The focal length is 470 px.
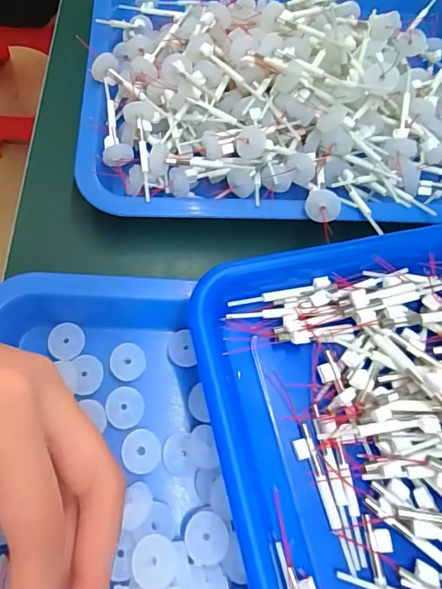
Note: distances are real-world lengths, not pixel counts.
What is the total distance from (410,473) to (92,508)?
15.3cm

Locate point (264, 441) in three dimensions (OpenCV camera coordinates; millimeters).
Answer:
(20, 69, 261)

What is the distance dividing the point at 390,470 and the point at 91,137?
255 mm

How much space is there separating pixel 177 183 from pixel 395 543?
0.217 m

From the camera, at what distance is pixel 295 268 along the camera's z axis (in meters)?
0.271

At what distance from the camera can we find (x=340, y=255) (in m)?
0.274

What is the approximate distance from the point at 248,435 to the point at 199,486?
0.045 metres

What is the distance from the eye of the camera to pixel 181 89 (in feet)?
0.952

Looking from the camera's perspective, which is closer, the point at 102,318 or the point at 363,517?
the point at 363,517

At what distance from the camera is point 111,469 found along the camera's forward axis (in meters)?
0.177

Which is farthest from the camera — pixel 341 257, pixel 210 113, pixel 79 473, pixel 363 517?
pixel 210 113

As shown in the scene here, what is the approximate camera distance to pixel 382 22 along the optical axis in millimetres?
355

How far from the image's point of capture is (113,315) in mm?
288

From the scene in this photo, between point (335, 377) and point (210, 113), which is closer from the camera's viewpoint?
point (335, 377)

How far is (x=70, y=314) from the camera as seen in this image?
281 millimetres

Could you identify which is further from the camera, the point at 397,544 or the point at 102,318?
the point at 102,318

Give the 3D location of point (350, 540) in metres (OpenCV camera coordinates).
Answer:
(0.057, 0.106, 0.248)

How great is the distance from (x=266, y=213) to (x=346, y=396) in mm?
117

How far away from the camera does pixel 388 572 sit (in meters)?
0.247

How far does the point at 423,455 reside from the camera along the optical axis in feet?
0.823

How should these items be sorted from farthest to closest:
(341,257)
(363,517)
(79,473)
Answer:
(341,257), (363,517), (79,473)

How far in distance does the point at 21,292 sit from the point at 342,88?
9.49 inches

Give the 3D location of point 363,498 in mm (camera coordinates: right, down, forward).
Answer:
(64, 90, 253)
